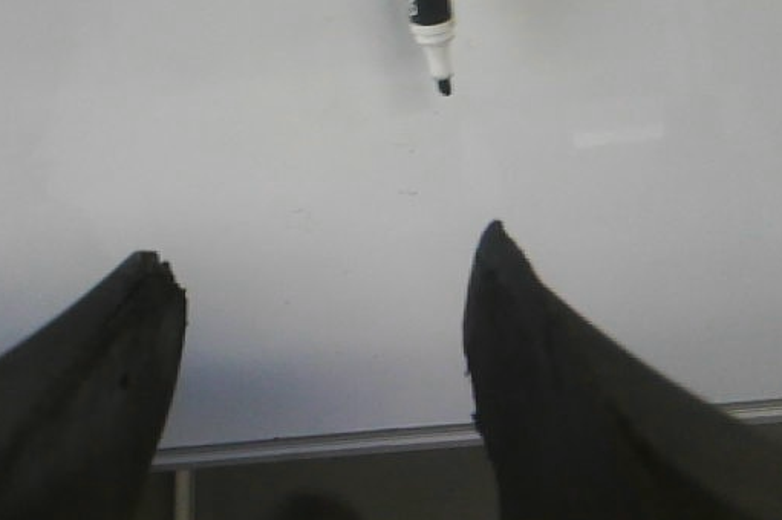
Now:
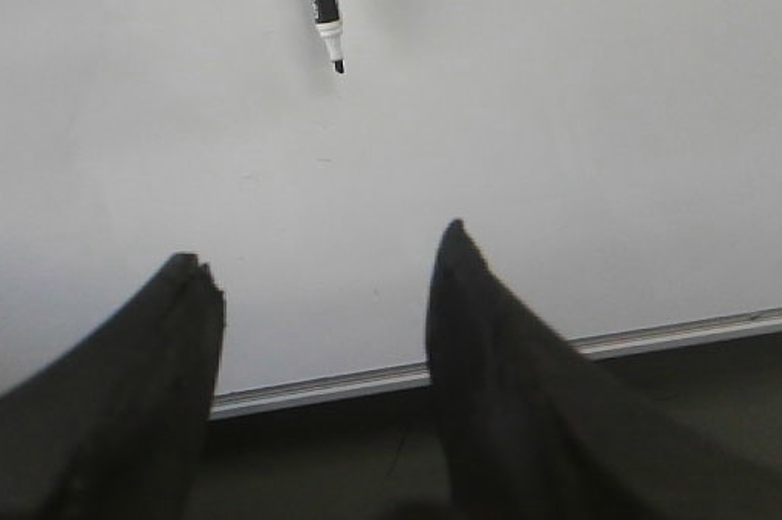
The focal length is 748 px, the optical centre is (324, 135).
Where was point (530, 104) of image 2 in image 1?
[726, 124]
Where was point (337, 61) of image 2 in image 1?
[442, 80]
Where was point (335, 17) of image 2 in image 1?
[444, 16]
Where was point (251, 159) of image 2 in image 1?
[301, 187]
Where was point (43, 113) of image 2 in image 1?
out of view
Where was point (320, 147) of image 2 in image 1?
[401, 174]
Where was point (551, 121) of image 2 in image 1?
[754, 148]
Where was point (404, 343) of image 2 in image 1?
hidden
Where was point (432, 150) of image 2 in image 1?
[565, 181]
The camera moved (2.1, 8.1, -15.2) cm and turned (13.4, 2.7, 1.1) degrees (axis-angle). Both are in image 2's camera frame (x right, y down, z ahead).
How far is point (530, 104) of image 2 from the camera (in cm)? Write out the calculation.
In image 1: (726, 124)
Lens distortion: small
With the camera's turn undone = (726, 124) rotated by (-13.4, -2.7, -1.1) degrees = (691, 292)
Disparity in y = 292 - 104 = 188 px
Pixels from centre = 292 - 135 = 157 px
Depth = (focal length · move down - pixels from centre · move ahead) / disparity = (748 · 8.1 - 157 · (-15.2)) / 188 = (6058.8 - (-2386.4)) / 188 = 8445.2 / 188 = 44.9 cm
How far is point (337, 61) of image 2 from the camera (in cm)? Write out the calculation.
In image 1: (442, 80)
Lens distortion: small
With the camera's turn undone = (442, 80) rotated by (-13.4, -2.7, -1.1) degrees = (408, 254)
Disparity in y = 254 - 61 = 193 px
Pixels from centre = 254 - 135 = 119 px
Depth = (focal length · move down - pixels from centre · move ahead) / disparity = (748 · 8.1 - 119 · (-15.2)) / 193 = (6058.8 - (-1808.8)) / 193 = 7867.6 / 193 = 40.8 cm
